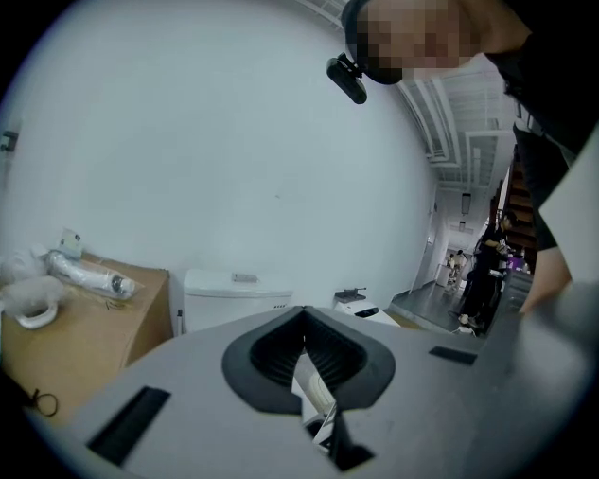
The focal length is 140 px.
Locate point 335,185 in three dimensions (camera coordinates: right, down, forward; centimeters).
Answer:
(20.5, -31.2, 77.1)

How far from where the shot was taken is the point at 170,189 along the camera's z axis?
401 millimetres

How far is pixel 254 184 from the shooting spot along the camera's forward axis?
21.91 inches

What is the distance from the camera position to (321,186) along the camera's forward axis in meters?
0.726

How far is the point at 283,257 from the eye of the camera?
0.690 meters

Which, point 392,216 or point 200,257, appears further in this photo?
point 392,216

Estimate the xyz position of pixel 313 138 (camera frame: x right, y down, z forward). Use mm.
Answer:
(73, -523, 646)

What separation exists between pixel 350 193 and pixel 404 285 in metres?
1.822

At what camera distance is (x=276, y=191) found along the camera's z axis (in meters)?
0.612

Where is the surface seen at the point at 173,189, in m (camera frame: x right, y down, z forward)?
(-0.460, -0.181, 0.406)

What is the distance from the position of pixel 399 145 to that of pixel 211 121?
5.290 feet

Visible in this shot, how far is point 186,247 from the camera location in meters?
0.467

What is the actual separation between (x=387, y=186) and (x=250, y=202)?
1123mm

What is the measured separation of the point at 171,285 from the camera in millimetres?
449

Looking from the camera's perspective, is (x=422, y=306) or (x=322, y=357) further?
(x=422, y=306)

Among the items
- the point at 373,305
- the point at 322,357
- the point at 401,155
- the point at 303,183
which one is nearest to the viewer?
the point at 322,357

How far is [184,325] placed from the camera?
480mm

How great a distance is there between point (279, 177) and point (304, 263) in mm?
453

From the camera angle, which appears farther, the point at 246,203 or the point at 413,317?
the point at 413,317

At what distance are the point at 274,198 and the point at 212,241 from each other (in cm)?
32.0

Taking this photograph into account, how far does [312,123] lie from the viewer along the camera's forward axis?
24.63 inches

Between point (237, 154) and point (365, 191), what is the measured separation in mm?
833

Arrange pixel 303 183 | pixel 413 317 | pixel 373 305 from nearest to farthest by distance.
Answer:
1. pixel 303 183
2. pixel 373 305
3. pixel 413 317
